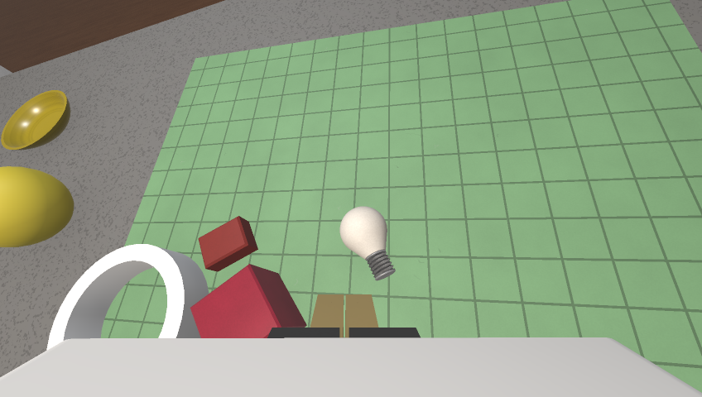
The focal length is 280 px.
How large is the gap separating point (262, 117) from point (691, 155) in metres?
0.308

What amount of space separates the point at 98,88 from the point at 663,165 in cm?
53.5

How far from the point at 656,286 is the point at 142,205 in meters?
0.363

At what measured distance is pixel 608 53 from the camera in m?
0.209

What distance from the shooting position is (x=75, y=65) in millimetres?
365

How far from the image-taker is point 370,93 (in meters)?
0.241

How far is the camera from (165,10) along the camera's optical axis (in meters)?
1.914

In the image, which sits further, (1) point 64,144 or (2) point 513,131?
(1) point 64,144

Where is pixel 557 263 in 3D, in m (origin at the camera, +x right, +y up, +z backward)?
(0.121, -0.038, -0.161)

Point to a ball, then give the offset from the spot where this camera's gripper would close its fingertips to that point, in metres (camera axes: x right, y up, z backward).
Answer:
(31, 206), offset (-0.245, 0.040, -0.098)

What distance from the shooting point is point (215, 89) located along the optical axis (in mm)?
285

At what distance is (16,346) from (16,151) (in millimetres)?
233

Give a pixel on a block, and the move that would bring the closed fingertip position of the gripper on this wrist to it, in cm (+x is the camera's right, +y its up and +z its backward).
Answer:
[227,244], offset (-8.3, 1.4, -7.6)

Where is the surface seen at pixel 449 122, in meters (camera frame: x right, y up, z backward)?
(0.076, 0.059, -0.213)

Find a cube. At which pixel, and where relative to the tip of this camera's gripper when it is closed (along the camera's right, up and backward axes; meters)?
(247, 307), offset (-0.053, -0.012, -0.031)

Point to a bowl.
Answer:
(37, 121)

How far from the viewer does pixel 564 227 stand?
16.8 cm

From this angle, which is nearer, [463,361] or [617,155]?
[463,361]

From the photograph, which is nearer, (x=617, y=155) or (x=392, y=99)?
(x=617, y=155)

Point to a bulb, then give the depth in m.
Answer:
(367, 239), 0.162 m

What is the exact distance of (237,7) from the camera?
0.341 m

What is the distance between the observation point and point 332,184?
0.213 metres
